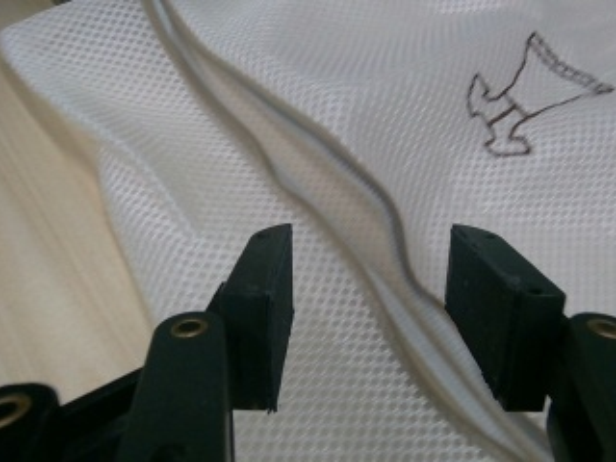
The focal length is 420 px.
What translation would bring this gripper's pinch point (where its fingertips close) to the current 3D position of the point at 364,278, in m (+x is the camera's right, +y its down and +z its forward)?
(0.006, 0.012, 0.049)

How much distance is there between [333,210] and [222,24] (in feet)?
0.353

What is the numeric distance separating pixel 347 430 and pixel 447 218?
9.3cm

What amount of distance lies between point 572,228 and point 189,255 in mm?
159

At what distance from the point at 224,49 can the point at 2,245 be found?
0.125 metres

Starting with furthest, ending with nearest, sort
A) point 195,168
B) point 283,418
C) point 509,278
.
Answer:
point 195,168 → point 283,418 → point 509,278

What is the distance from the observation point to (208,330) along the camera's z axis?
0.068 meters

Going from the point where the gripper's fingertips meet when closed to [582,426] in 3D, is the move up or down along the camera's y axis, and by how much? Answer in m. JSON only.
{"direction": "down", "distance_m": 0.022}

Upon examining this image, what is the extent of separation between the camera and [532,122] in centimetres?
19.1

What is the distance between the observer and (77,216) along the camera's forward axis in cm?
18.5

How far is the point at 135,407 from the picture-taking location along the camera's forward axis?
0.054 m

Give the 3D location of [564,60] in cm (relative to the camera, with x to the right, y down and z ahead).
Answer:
(13.3, -8.8, 20.7)

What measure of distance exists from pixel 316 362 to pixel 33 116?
0.582 feet

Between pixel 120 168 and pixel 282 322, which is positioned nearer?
pixel 282 322

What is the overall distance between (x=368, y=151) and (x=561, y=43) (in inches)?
5.46

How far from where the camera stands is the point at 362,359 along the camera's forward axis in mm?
151

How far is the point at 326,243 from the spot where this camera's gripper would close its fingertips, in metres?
0.056

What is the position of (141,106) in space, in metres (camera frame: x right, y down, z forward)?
(-0.078, -0.058, 0.201)

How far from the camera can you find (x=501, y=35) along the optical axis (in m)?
0.199

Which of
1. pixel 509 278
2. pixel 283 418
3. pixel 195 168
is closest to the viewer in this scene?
pixel 509 278

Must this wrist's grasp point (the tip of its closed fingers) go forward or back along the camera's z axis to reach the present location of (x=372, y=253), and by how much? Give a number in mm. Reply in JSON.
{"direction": "forward", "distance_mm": 52}

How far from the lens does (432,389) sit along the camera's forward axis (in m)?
0.145

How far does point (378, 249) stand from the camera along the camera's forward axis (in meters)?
0.164

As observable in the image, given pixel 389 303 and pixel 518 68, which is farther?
pixel 518 68

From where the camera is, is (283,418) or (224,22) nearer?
(283,418)

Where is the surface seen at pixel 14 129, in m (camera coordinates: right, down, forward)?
(-0.137, -0.047, 0.204)

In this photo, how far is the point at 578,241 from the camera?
170mm
